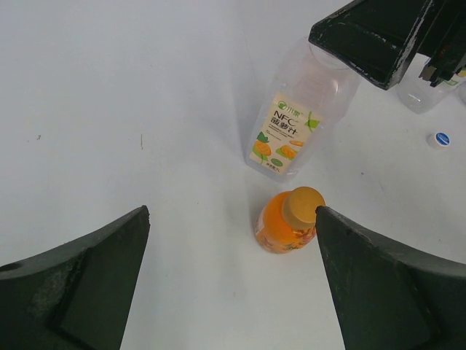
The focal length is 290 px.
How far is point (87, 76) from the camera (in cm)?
44.6
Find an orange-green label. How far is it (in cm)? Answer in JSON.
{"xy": [285, 134], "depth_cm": 31.3}
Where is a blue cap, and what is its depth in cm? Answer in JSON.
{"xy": [440, 138], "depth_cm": 47.4}
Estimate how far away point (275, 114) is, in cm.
29.4
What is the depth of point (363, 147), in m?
0.463
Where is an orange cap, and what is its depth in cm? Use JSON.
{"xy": [303, 205], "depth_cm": 27.9}
